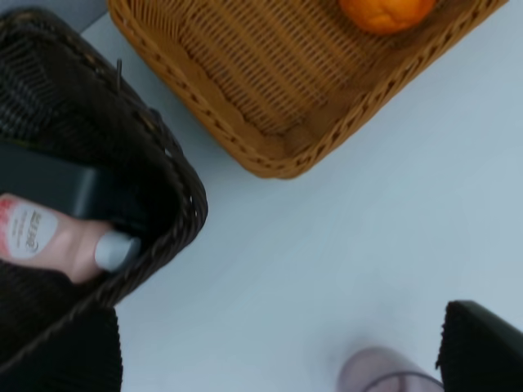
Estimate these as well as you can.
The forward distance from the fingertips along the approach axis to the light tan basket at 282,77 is 0.299 m.
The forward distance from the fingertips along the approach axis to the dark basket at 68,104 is 0.282 m.
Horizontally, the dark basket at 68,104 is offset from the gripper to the left.
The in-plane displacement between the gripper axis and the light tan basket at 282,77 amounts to 0.011 m to the right and 0.010 m up.
